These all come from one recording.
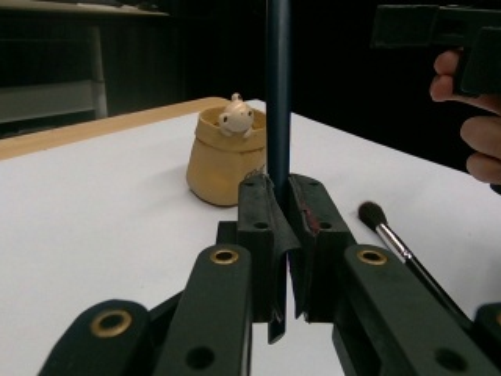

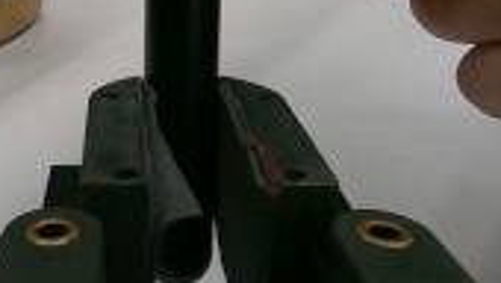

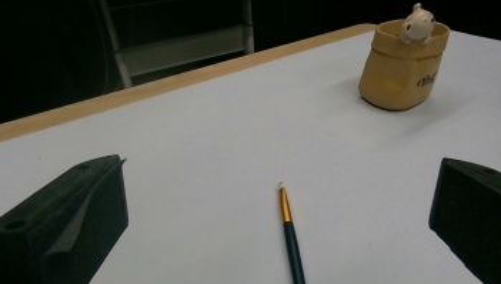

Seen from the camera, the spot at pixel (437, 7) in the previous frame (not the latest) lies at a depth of 0.168 meters.
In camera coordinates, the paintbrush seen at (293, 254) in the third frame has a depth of 0.200 meters.
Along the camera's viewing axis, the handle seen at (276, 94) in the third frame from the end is 0.088 meters out.
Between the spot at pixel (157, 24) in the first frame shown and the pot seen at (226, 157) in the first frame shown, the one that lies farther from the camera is the spot at pixel (157, 24) in the first frame shown.
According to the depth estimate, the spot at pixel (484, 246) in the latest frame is 0.074 meters from the camera.
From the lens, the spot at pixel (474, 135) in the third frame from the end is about 0.229 meters away.
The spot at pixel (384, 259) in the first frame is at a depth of 0.072 meters.
